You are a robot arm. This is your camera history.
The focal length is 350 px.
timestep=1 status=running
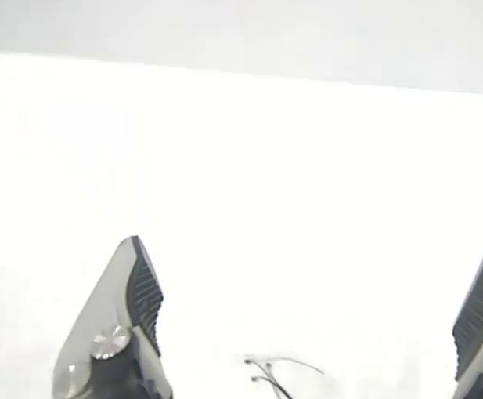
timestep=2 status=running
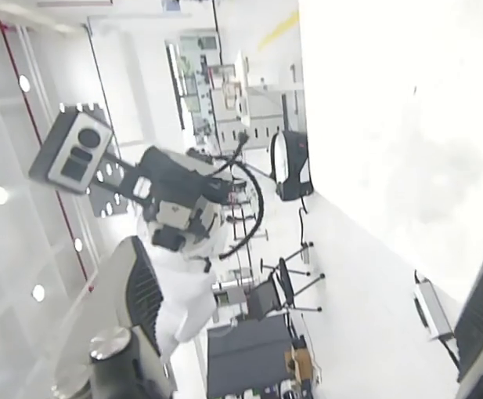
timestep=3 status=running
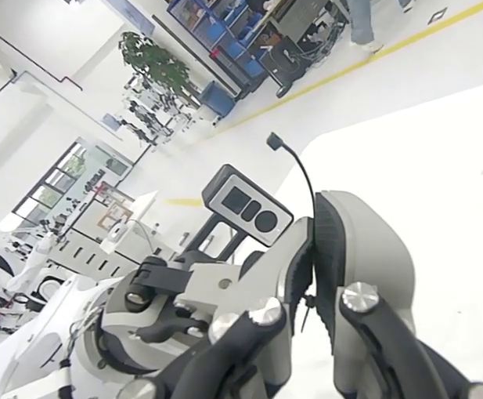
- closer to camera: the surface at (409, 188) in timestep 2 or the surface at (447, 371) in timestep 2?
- The surface at (409, 188) in timestep 2, it seems.
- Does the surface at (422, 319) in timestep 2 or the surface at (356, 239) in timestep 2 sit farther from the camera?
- That's the surface at (356, 239) in timestep 2.
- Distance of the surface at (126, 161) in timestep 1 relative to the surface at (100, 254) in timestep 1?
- About 139 mm.
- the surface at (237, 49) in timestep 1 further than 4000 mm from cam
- no
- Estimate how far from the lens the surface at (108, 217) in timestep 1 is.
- Depth: 519 mm.
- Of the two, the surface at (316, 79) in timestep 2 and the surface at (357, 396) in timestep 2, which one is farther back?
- The more distant is the surface at (357, 396) in timestep 2.
